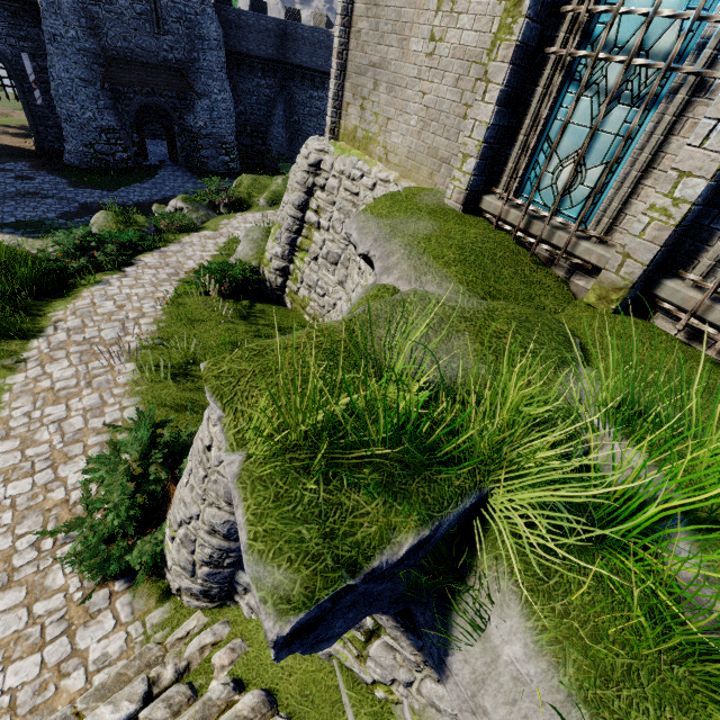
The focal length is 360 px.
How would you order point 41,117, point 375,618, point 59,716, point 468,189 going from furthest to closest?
point 41,117 > point 468,189 > point 59,716 > point 375,618

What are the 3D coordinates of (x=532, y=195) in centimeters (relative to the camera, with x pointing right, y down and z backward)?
(260, -248, -542)

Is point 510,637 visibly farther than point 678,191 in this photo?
No

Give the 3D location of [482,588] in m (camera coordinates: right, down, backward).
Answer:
(0.75, 1.40, -2.21)

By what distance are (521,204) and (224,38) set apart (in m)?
34.3

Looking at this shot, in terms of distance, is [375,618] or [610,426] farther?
[375,618]

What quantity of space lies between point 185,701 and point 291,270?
371 inches

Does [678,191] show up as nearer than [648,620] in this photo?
No

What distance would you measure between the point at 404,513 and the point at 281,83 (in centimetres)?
3910

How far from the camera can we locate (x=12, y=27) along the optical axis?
906 inches

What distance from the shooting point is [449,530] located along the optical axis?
2.39 meters

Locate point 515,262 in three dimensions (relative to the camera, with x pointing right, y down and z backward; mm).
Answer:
(2406, -1503, -5559)

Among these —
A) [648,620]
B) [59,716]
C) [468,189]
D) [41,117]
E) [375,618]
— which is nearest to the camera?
[648,620]

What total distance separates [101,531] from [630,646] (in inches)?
230

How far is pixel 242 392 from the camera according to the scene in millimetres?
2500

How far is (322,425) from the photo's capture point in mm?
2242

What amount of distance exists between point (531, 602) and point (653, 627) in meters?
0.67

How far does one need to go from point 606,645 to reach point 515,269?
466cm

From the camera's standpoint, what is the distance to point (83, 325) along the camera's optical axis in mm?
8789

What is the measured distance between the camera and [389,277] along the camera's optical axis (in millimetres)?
4938

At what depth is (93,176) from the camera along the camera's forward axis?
2489cm

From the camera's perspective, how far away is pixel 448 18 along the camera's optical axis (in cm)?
606

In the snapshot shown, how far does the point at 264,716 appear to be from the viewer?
365 cm
